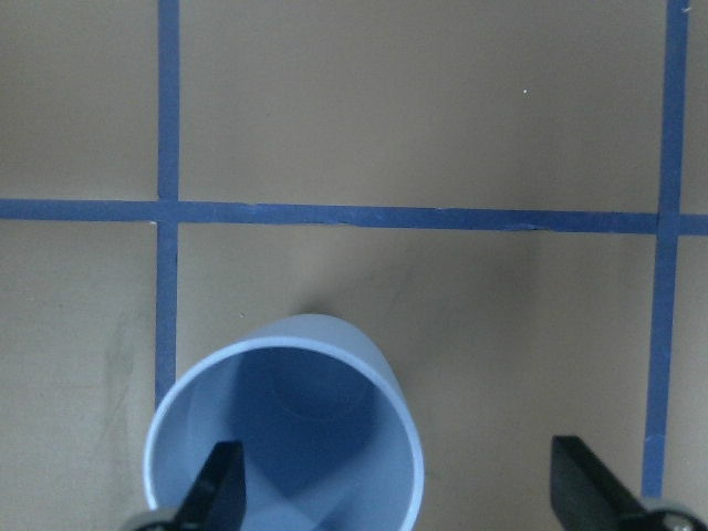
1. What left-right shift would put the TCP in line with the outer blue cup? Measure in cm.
left: 4.4 cm
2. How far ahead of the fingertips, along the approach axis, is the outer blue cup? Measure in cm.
6.6 cm
